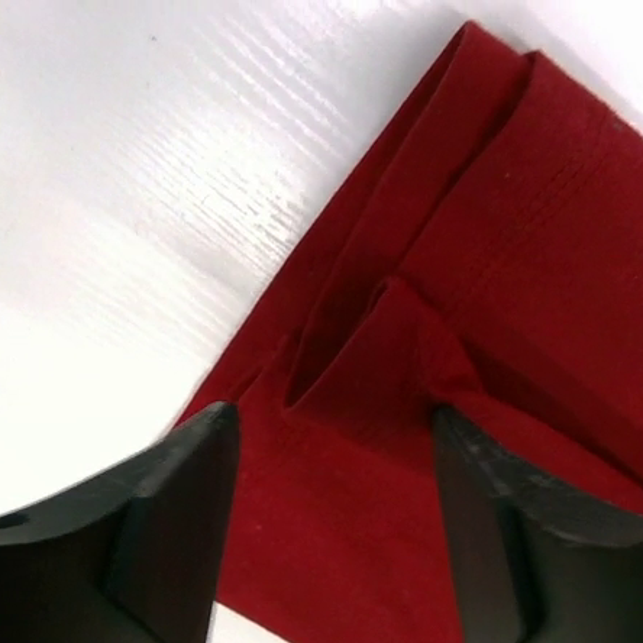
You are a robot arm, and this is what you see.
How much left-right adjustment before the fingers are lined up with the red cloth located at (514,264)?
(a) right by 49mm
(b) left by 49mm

a

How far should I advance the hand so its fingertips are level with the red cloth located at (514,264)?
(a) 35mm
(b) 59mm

a

